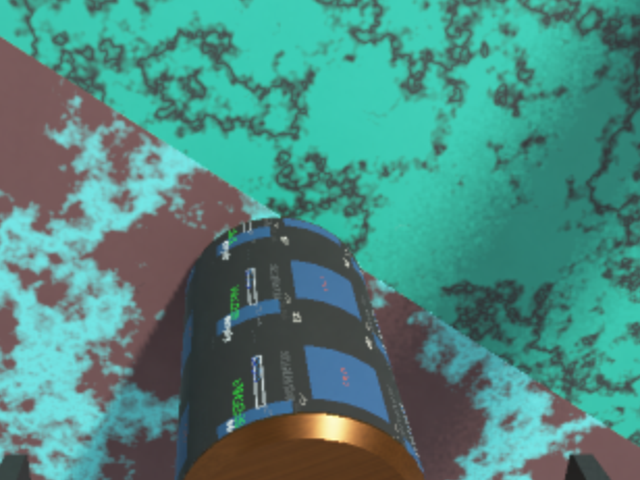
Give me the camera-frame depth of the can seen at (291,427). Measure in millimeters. 216
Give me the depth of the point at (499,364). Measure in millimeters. 361
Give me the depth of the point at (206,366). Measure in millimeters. 252
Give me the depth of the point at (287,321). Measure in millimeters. 255
